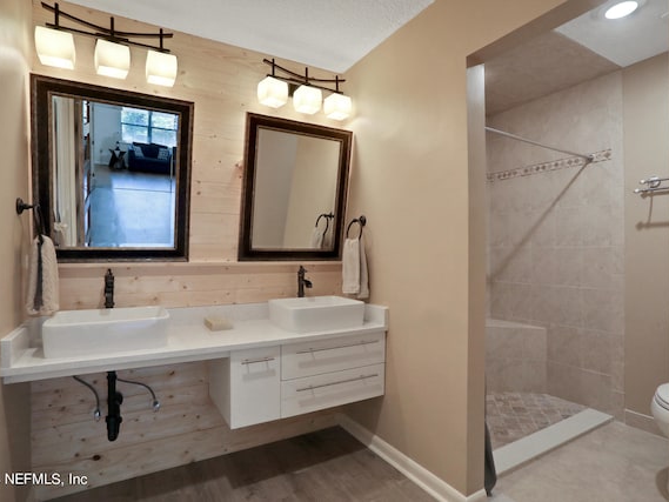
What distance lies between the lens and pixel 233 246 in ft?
7.56

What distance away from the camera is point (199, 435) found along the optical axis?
2.18 metres

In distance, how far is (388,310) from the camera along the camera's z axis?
2278 mm

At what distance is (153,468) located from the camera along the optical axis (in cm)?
207

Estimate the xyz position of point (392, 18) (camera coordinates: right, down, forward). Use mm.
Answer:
(315, -1271, 2053)

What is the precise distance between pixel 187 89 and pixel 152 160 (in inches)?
18.2

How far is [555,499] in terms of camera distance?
1.84 meters

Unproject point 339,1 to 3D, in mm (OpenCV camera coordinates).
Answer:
(24, -1271, 1917)

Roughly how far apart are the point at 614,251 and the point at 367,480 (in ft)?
7.62

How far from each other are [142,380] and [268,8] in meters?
2.09

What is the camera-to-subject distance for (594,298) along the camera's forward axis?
283cm

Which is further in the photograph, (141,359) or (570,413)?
(570,413)

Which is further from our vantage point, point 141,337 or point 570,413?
point 570,413

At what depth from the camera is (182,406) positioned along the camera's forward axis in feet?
7.01

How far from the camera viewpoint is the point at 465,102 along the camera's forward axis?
174 cm

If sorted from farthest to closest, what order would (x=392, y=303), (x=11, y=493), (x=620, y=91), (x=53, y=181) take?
(x=620, y=91), (x=392, y=303), (x=53, y=181), (x=11, y=493)

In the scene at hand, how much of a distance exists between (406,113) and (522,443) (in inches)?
84.0

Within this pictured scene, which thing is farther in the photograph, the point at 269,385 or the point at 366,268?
the point at 366,268

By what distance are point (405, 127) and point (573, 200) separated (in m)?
1.73

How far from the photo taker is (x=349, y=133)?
8.45 ft

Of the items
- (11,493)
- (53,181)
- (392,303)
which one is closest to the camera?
(11,493)

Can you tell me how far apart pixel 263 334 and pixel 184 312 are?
0.51 meters

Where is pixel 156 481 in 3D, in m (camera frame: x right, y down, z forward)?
(-0.94, 1.22, 1.99)
